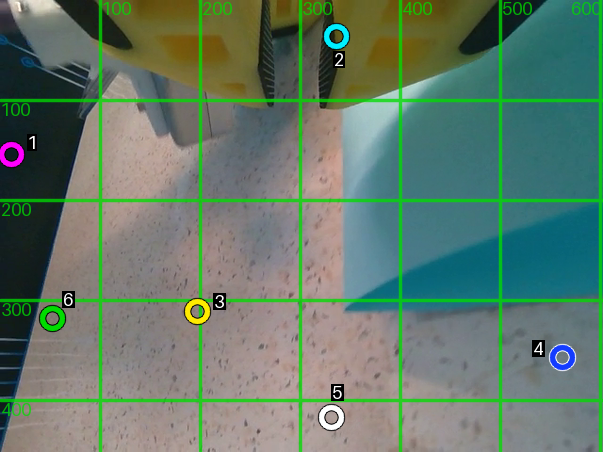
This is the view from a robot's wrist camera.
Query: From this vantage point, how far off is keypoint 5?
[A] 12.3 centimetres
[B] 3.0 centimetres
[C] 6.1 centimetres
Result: A
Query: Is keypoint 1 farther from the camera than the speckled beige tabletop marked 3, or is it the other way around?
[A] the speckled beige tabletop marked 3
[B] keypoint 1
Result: B
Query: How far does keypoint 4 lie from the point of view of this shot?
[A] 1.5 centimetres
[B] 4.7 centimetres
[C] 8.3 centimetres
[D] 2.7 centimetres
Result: C
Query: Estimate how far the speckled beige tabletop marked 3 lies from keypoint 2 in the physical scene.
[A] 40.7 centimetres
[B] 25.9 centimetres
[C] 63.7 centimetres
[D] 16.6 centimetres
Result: D
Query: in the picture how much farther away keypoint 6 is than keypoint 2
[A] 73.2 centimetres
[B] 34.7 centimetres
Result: B
